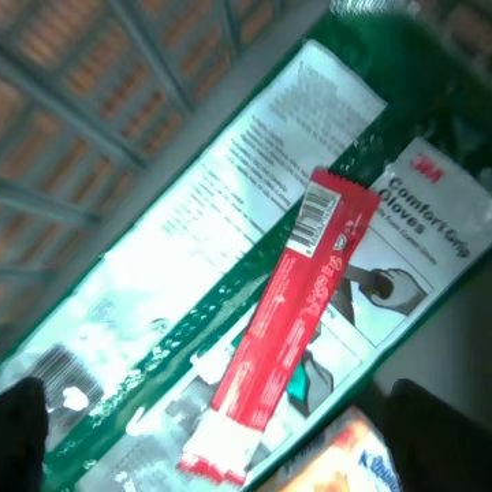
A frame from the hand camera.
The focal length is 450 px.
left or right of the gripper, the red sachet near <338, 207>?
right
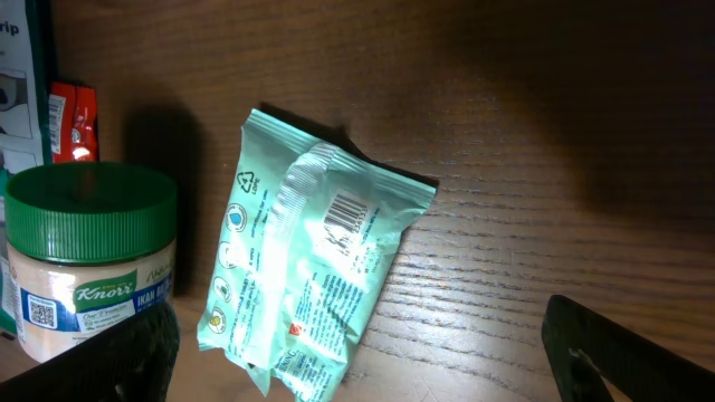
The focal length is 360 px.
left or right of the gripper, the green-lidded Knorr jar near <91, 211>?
left
